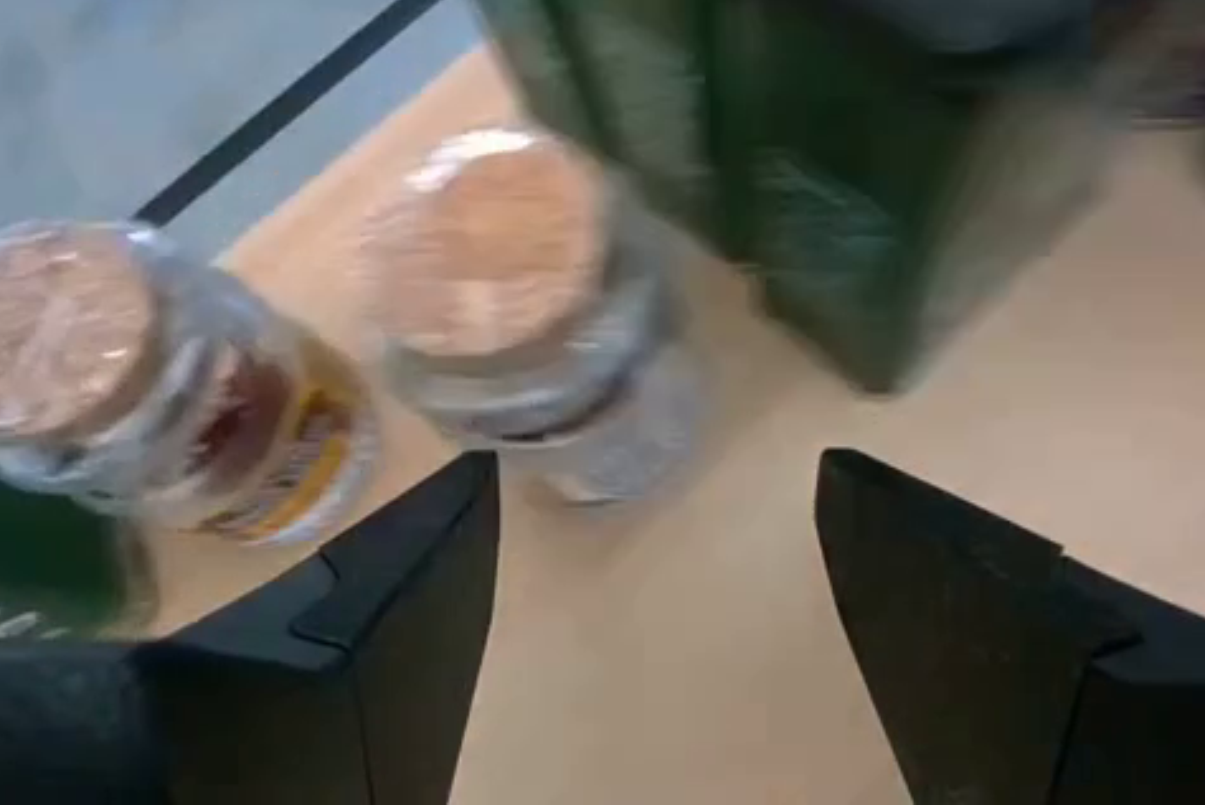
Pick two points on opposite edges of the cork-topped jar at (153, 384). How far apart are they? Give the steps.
Real span ≈ 3.8 cm
Opposite edges: (84, 501), (220, 272)
Span in the image = √((220 − 84)² + (501 − 272)²) = 266 px
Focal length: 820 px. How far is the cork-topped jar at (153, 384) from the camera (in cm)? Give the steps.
Distance from the camera = focal length × real span / span in the image = 820 × 3.8 / 266 = 11.7 cm
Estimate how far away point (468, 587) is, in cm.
8.8
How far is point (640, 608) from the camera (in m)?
0.131
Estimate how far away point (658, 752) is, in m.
0.123
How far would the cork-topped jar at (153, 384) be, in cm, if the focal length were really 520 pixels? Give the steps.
Distance from the camera = focal length × real span / span in the image = 520 × 3.8 / 266 = 7.4 cm
